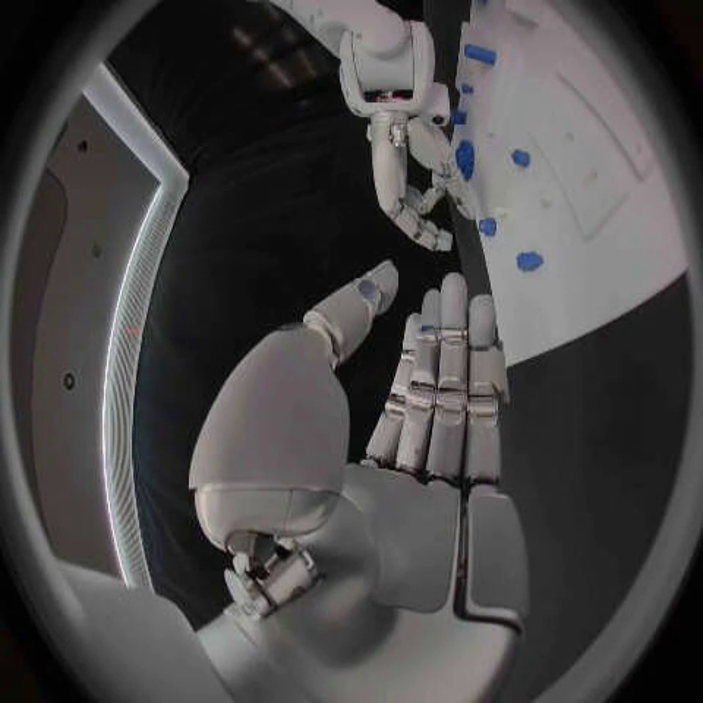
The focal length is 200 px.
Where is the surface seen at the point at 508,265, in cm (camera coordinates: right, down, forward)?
(18.7, -8.3, 19.4)

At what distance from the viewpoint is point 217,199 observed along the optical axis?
3.117ft

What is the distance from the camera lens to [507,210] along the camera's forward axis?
0.574 feet

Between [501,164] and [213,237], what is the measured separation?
3.998 feet

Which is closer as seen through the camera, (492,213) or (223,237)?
(492,213)

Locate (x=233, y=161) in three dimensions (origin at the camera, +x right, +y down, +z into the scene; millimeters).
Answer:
(-871, -1086, 1031)

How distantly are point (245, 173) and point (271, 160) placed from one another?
0.190 metres

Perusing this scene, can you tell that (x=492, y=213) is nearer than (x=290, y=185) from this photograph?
Yes

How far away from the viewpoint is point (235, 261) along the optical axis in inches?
30.58

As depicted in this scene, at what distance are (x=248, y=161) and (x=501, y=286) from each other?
151.9cm

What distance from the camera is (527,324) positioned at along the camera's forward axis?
0.170m

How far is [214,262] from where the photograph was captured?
78.9 cm

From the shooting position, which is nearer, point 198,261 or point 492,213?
point 492,213

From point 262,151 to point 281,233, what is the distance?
2.475ft

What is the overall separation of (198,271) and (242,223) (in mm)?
298

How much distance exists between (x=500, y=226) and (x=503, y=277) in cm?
5.4

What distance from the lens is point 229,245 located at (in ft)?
2.713

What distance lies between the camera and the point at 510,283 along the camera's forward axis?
0.196 m

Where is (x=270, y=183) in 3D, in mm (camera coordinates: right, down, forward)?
(-465, -733, 896)

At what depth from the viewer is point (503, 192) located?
17.4 cm

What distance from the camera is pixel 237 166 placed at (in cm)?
100.5
